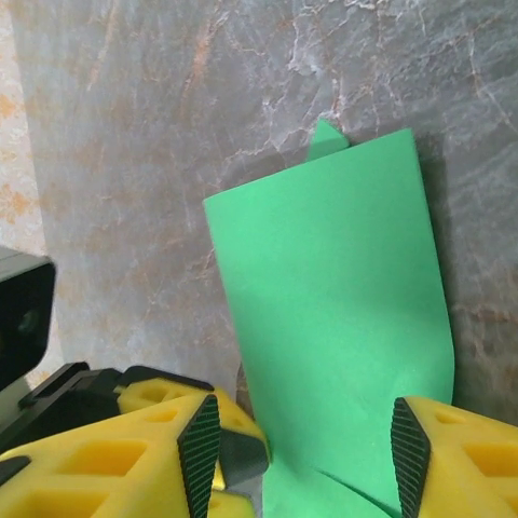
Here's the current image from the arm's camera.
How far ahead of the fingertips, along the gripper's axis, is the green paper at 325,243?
Approx. 3.8 centimetres
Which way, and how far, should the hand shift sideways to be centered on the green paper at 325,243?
Right by 0.5 centimetres
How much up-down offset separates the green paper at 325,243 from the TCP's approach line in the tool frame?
Up by 2.4 centimetres
